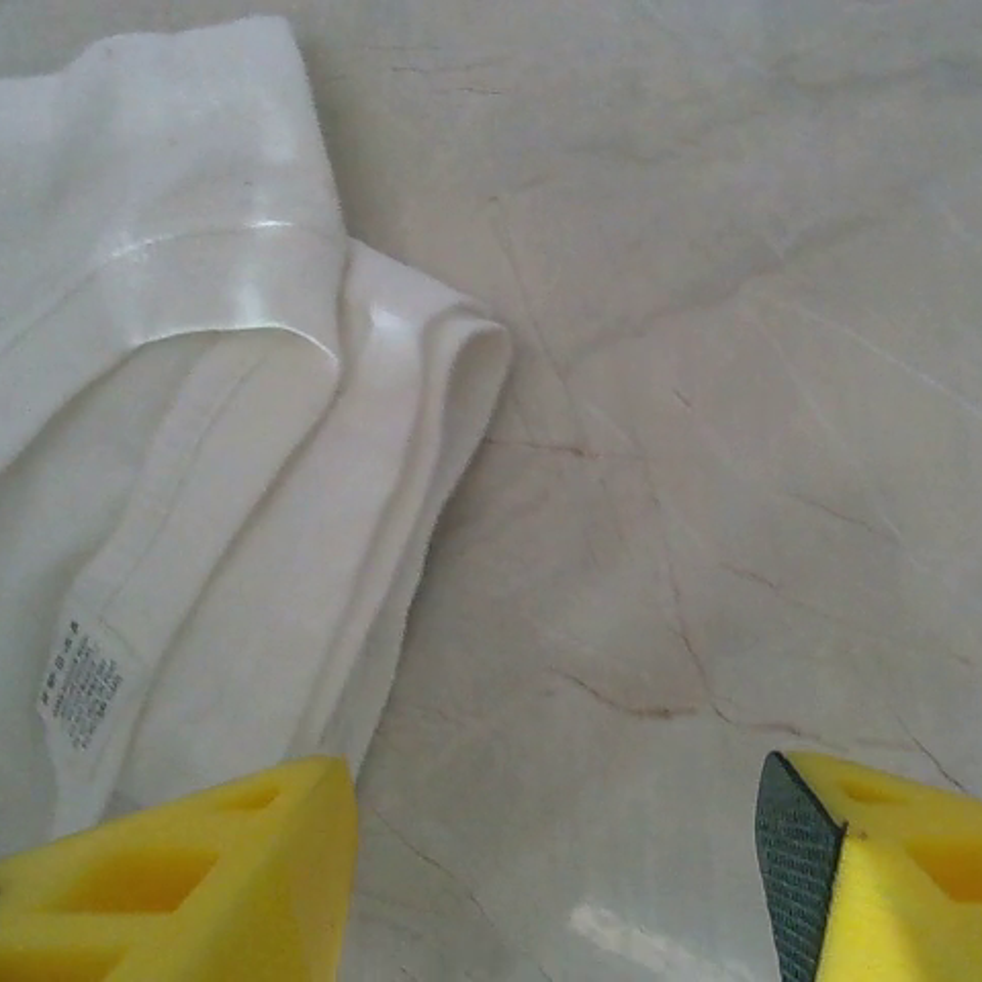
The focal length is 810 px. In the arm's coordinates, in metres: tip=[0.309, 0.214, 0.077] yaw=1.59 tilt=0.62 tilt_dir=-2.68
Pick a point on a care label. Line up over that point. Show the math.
Care label: pixel (86, 663)
Spot straight below the gripper: (657, 705)
Error right in the image ≈ -0.122 m
Error up in the image ≈ 0.006 m
Image right, in the arm's axes = (cos(yaw), sin(yaw)) = (cos(1.59), sin(1.59)) = (-0.019, 1.000)
Image up, in the arm's axes = (-sin(yaw), cos(yaw)) = (-1.000, -0.019)
Move = error right · image right + error up · image up = -0.122 · (-0.019, 1.000) + 0.006 · (-1.000, -0.019) = (-0.004, -0.122) m
Target = tip + move = (0.309, 0.214) + (-0.004, -0.122) = (0.305, 0.092) m
Length of the move = √((-0.004)² + (-0.122)²) = 0.122 m
Already lined up (within 0.02 m)? 0.122 ≥ 0.02, so no
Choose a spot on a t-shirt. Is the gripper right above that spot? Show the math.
T-shirt: pixel (148, 471)
Spot straight below the gripper: (657, 705)
Error right in the image ≈ -0.112 m
Error up in the image ≈ 0.049 m
Image right, in the arm's axes = (cos(yaw), sin(yaw)) = (cos(1.59), sin(1.59)) = (-0.019, 1.000)
Image up, in the arm's axes = (-sin(yaw), cos(yaw)) = (-1.000, -0.019)
Move = error right · image right + error up · image up = -0.112 · (-0.019, 1.000) + 0.049 · (-1.000, -0.019) = (-0.047, -0.113) m
Target = tip + move = (0.309, 0.214) + (-0.047, -0.113) = (0.262, 0.101) m
Length of the move = √((-0.047)² + (-0.113)²) = 0.122 m
Lined up (within 0.02 m)? 0.122 ≥ 0.02, so no
